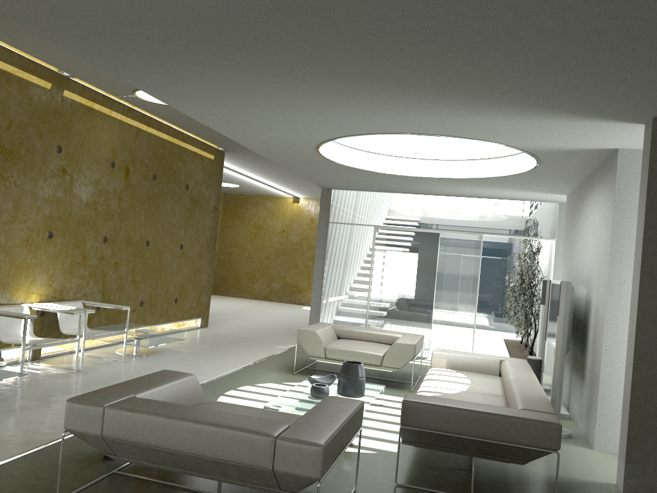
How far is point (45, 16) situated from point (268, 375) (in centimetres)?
471

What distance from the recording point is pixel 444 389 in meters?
4.97

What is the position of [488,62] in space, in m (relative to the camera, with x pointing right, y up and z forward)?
(0.94, 1.08, 3.34)

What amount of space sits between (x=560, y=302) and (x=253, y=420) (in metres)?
3.65

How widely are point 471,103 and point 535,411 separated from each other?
2.21 m

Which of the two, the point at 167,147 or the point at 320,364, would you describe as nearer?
the point at 320,364

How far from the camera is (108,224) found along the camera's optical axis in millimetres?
7579

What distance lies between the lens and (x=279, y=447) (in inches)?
110

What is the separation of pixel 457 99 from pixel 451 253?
17.8ft

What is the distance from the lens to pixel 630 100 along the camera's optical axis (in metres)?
3.78

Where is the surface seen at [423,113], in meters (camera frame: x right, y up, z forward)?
(0.76, 1.07, 4.56)

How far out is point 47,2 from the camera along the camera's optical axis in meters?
3.07

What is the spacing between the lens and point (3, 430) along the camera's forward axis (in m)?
4.16

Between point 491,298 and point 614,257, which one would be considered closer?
point 614,257

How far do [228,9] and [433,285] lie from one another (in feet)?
23.1

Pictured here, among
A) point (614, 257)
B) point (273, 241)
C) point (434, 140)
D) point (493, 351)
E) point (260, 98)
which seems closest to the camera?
point (260, 98)

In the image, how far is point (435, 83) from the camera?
3807mm

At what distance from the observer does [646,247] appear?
4075 millimetres

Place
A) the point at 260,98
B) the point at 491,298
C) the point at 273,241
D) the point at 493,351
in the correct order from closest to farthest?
1. the point at 260,98
2. the point at 493,351
3. the point at 491,298
4. the point at 273,241

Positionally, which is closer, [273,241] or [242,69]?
[242,69]

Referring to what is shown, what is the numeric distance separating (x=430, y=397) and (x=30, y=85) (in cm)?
527

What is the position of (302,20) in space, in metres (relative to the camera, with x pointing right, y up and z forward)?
(-0.14, 1.19, 2.99)

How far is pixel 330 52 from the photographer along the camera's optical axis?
134 inches
